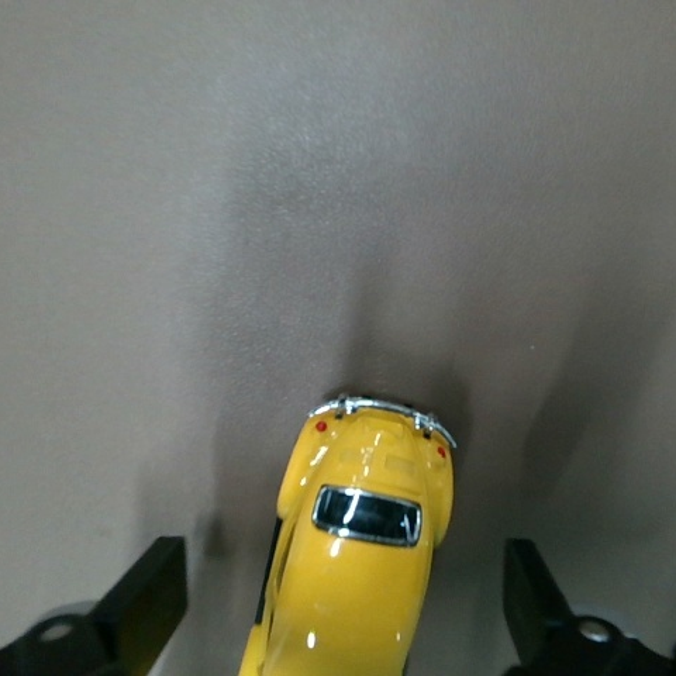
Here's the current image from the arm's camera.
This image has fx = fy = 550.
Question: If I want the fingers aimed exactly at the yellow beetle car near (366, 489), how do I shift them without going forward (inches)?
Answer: 0.3 inches to the right, 1.3 inches up.

